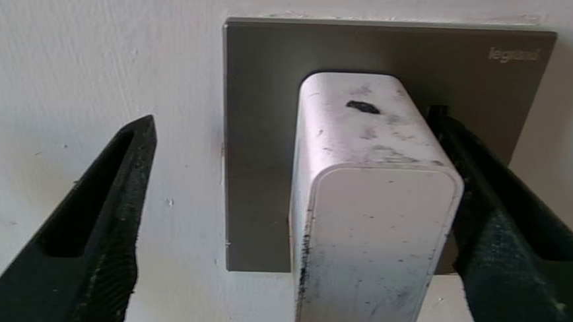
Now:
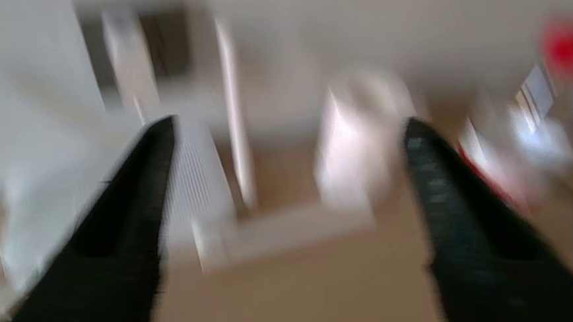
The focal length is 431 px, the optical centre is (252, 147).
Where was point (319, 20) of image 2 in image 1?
out of view
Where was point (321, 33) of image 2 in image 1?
out of view
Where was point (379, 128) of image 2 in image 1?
out of view
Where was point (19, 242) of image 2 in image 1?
out of view
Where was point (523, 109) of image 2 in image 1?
out of view
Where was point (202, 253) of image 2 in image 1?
out of view
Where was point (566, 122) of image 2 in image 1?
out of view
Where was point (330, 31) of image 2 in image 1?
out of view
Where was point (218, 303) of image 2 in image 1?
out of view
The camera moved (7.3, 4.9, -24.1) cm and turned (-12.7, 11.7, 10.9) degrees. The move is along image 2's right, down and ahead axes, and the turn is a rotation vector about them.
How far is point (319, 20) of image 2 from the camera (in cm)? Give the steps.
In image 1: out of view, so can't triangulate
Depth by eye ≈ 41.6 cm
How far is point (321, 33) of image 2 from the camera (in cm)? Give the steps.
In image 1: out of view, so can't triangulate
Depth by eye ≈ 42.5 cm
